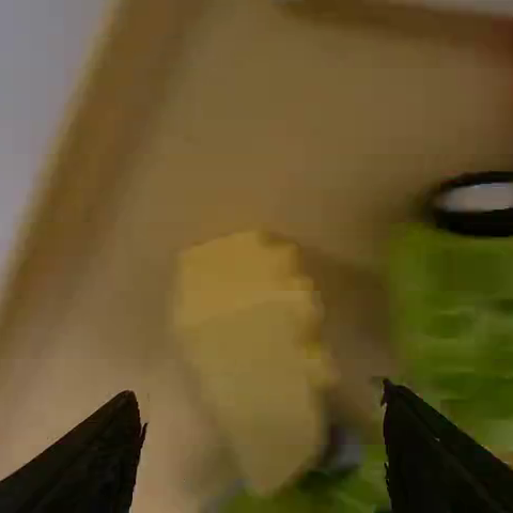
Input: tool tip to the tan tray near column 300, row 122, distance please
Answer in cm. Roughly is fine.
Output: 6
